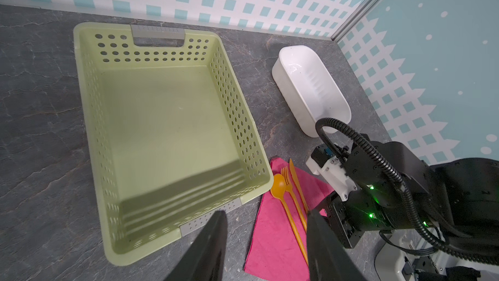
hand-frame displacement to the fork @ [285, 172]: right 0.045 m, down 0.190 m and forward 0.241 m
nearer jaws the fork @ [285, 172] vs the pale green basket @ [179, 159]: pale green basket
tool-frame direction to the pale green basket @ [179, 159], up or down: down
